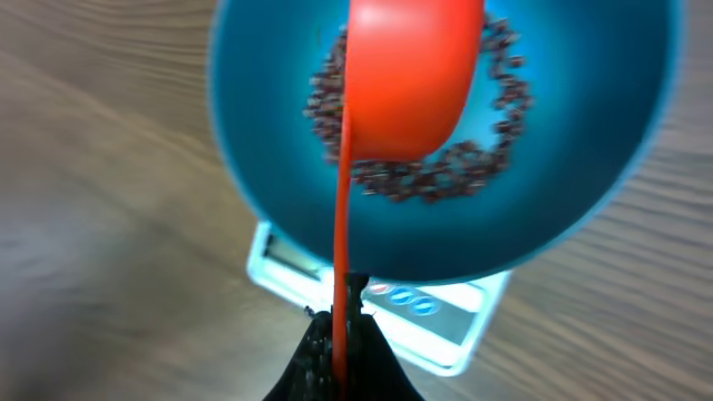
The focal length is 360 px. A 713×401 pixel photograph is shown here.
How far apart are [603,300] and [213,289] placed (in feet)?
0.858

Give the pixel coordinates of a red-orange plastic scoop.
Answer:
(411, 77)

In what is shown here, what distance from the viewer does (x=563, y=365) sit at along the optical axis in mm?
209

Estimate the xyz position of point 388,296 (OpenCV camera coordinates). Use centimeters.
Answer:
(2.1, 6.0, 22.0)

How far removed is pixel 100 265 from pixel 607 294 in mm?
382

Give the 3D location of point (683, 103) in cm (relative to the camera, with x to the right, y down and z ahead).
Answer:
(17.6, -5.1, 19.1)

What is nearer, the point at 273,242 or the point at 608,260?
the point at 608,260

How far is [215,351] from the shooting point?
27.9 cm

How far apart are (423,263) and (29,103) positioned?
1.330ft

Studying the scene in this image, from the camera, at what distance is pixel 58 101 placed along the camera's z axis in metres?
0.329

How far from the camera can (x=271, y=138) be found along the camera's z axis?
0.584 ft

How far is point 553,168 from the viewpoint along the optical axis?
0.512 ft

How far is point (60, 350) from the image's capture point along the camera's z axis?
329 mm

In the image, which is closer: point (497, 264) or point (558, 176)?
point (497, 264)

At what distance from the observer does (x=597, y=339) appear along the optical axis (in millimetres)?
204

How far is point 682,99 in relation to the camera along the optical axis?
19.1 centimetres

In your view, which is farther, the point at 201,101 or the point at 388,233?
the point at 201,101

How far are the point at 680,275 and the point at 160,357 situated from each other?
0.360 meters
